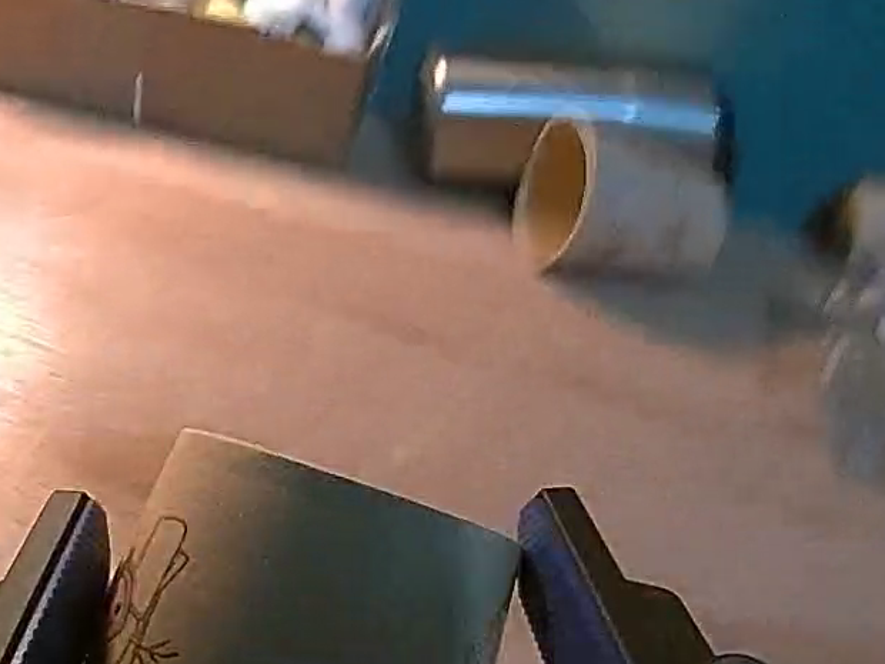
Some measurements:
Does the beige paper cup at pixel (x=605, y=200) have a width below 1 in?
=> Nope
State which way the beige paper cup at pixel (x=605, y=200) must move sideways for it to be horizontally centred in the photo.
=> Left
